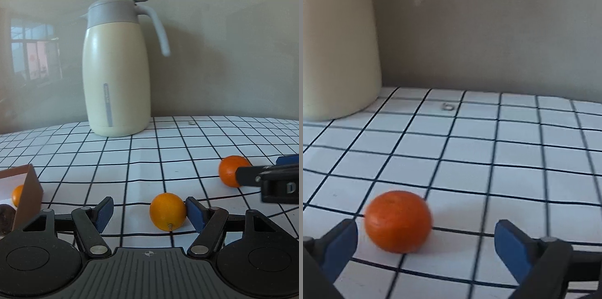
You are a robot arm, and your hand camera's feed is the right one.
distance camera to the deeper orange tangerine at 399,220 (m) ... 0.182
required jaw opening for the deeper orange tangerine at 399,220 (m) ... 0.045
